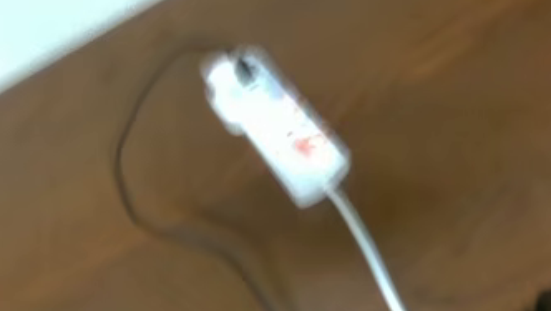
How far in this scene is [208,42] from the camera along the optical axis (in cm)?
68.9

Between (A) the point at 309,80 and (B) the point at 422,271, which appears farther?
(A) the point at 309,80

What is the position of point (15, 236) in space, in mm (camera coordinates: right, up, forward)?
(-291, -91, 583)

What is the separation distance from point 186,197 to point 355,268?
192 millimetres

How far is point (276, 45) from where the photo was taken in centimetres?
66.0

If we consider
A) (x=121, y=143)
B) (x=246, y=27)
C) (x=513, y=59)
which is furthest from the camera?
(x=246, y=27)

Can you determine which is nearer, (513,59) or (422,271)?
(422,271)

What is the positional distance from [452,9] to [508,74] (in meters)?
0.113

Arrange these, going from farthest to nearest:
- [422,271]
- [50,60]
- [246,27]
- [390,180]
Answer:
[50,60], [246,27], [390,180], [422,271]

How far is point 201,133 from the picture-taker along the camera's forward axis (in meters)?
0.608

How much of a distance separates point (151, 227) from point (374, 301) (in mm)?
235

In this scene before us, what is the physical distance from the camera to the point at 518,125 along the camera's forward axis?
20.85 inches

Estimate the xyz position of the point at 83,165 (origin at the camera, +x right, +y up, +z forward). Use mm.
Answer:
(-226, -12, 620)

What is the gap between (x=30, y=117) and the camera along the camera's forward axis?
686mm

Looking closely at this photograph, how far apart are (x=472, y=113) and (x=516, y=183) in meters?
0.086

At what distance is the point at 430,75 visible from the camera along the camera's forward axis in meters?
0.584

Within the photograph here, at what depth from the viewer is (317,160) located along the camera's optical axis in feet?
1.724

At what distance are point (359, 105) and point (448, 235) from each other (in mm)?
170

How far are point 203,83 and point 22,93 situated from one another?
0.875 feet

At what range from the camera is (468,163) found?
51.8 centimetres

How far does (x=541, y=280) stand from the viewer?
0.446 m

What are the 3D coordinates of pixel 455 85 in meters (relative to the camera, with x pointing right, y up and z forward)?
(0.185, 0.072, 0.570)

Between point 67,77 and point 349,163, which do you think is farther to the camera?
point 67,77
